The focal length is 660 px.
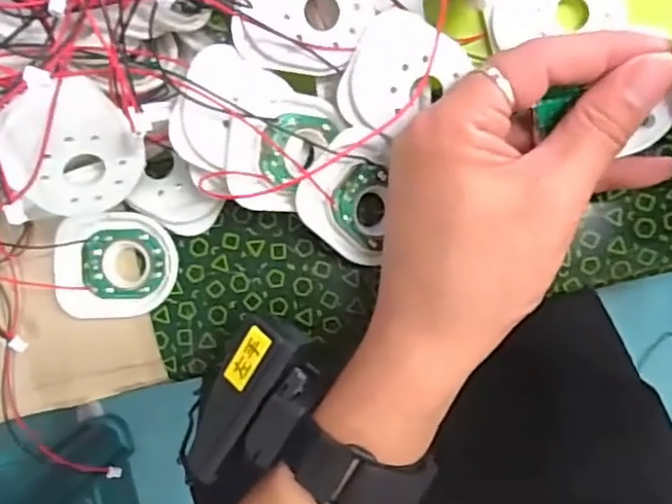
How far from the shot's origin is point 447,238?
230mm

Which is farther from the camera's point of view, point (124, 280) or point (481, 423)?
point (481, 423)

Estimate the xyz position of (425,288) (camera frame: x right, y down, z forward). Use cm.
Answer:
(3.1, 1.3, 23.5)

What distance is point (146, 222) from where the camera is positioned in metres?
0.296

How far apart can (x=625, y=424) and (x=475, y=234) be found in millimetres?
314

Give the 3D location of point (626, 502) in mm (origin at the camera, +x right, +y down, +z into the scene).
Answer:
(190, 165, 443)

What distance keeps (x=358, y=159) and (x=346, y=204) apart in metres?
0.019

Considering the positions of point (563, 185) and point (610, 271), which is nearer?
point (563, 185)

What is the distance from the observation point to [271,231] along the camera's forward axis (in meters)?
0.303

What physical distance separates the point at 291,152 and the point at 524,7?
0.118m

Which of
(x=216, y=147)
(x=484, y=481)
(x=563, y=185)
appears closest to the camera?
(x=563, y=185)

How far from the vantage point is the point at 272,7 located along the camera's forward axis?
265mm

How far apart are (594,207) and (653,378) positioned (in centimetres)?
92.1

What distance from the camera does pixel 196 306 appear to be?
0.993 ft

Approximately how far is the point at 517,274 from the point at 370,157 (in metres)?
0.086

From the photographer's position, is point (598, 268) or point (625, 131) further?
point (598, 268)

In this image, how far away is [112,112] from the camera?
0.228 m

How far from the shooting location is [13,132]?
0.215 metres

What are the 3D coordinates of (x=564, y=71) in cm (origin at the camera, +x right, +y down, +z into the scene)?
(7.9, -6.2, 23.8)

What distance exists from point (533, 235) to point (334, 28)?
119 millimetres

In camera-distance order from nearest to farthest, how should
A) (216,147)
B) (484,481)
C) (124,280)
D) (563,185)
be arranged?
1. (563,185)
2. (216,147)
3. (124,280)
4. (484,481)

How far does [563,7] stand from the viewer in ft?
0.970

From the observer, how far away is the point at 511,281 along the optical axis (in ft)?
0.753
